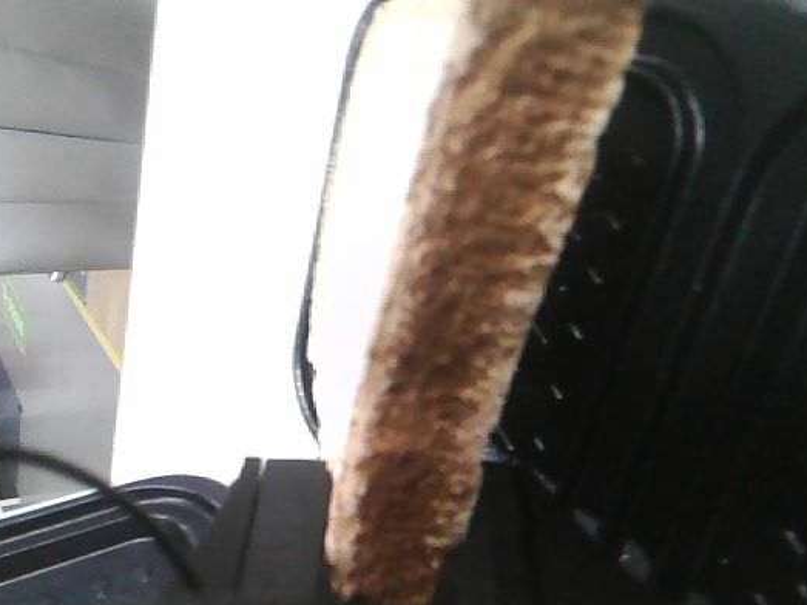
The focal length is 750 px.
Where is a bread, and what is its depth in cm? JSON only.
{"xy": [530, 88], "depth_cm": 6.8}
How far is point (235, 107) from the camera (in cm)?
40.2
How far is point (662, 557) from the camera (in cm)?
13.8
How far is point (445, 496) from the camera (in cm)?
8.5
